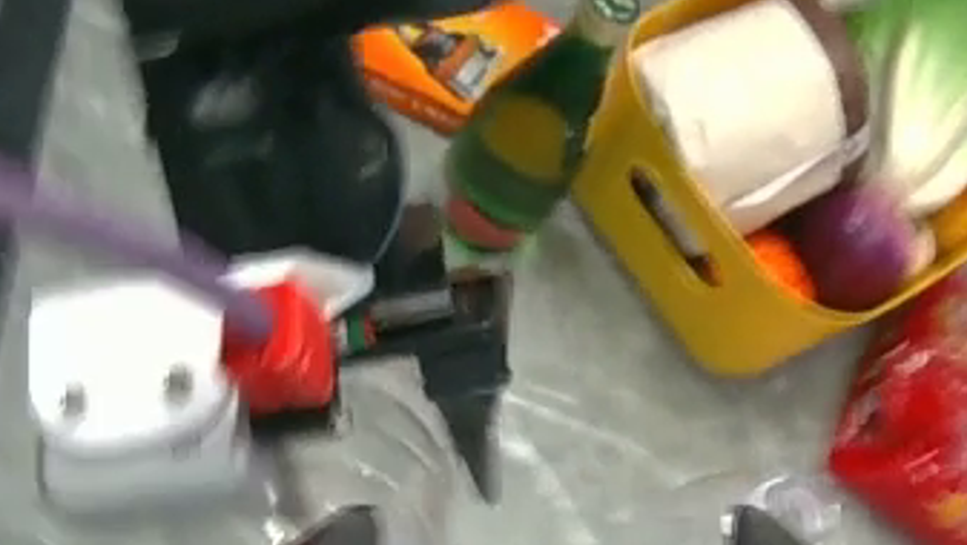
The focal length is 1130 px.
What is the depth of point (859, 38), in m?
0.679
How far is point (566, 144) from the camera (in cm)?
56.6
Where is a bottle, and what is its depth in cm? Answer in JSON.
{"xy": [517, 156], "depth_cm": 57.1}
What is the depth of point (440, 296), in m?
0.274
